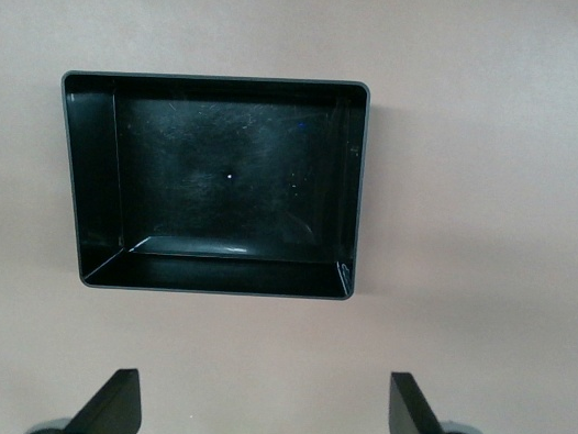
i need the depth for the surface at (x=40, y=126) Close to 56.6 cm.
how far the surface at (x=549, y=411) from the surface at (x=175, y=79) 69.9 cm
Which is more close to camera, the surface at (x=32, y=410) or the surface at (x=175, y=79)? Should be the surface at (x=175, y=79).
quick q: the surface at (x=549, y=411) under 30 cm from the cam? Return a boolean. false
